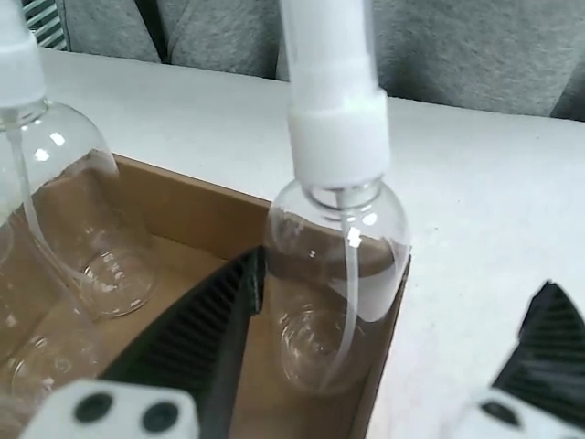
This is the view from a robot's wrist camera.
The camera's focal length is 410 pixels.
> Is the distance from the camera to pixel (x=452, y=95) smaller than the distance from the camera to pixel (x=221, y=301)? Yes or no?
no
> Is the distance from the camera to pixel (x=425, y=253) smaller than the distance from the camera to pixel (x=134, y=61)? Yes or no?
yes
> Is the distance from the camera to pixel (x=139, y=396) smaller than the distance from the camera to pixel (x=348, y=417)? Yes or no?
yes
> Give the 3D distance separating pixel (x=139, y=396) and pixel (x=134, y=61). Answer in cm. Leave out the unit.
36.8
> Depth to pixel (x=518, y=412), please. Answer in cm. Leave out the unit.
7.0
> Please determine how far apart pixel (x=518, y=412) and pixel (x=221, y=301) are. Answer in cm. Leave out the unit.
7.1
